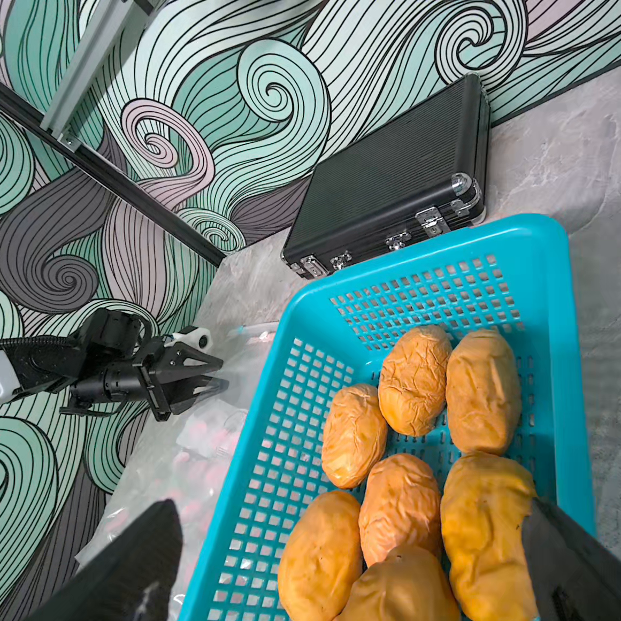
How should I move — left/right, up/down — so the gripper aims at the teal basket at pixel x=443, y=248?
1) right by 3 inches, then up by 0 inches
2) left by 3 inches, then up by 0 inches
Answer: 1)
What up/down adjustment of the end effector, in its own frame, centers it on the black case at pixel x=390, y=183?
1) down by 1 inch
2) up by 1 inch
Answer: 2)
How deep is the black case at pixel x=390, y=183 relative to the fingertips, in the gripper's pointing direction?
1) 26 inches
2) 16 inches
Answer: 2)
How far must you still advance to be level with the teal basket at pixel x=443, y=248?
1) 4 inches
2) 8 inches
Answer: 2)
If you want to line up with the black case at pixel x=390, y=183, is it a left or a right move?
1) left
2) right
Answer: 2)
